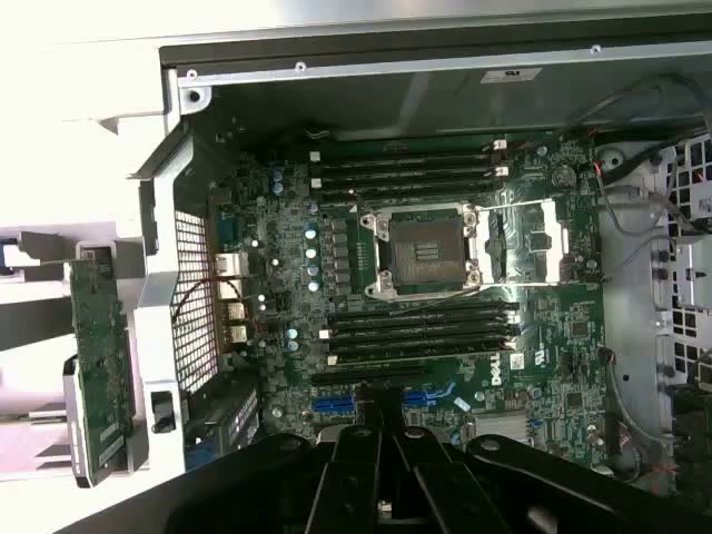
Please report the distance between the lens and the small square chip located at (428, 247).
~35.0 centimetres

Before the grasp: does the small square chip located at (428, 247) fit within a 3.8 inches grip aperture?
yep

